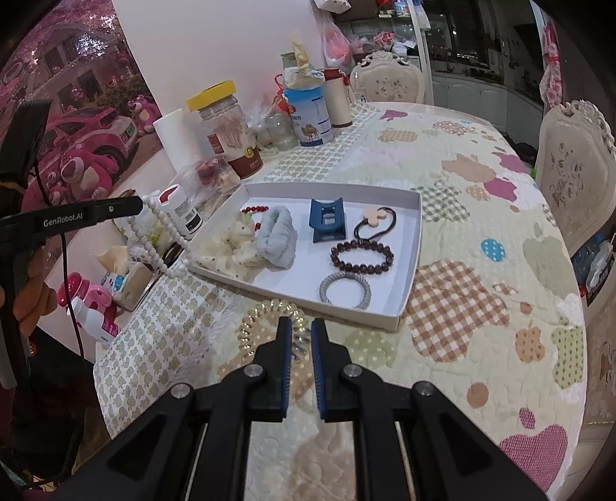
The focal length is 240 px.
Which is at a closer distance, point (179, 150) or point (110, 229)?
point (110, 229)

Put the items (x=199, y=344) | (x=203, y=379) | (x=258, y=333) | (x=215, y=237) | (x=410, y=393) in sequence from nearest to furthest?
(x=410, y=393)
(x=258, y=333)
(x=203, y=379)
(x=199, y=344)
(x=215, y=237)

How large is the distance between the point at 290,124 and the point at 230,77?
287 millimetres

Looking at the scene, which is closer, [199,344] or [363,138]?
[199,344]

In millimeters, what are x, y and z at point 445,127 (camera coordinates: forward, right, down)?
(510, 440, -405)

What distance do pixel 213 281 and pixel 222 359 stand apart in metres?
0.131

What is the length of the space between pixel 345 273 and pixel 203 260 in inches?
7.66

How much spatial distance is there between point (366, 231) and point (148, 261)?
399mm

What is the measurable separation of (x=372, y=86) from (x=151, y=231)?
1445mm

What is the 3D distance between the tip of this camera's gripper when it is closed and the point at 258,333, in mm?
26

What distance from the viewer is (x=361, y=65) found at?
1.020 metres

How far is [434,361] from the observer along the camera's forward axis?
0.615ft

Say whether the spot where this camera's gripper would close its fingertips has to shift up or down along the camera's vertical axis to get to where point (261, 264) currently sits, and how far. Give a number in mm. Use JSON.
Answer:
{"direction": "up", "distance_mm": 36}

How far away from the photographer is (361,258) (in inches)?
11.50

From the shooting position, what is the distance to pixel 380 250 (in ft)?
0.940

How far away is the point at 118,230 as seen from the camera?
396mm

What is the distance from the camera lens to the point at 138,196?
18.1 centimetres

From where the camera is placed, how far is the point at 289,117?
572 mm

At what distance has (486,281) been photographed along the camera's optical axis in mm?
217

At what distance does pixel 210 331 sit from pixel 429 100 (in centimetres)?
181.7

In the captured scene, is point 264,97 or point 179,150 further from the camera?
point 264,97

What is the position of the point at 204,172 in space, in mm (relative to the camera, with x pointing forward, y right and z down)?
(477, -210, -208)

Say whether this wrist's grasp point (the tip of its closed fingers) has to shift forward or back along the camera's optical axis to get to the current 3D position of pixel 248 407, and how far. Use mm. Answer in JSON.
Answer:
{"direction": "back", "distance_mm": 68}

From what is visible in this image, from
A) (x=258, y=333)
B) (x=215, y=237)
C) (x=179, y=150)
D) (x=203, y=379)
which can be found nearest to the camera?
(x=258, y=333)

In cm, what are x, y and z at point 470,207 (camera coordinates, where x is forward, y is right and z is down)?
(29.7, 28.0, -9.1)

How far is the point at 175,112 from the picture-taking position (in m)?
0.410

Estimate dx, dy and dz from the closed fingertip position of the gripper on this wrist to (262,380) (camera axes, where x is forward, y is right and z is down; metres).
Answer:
(-0.058, -0.013, 0.002)
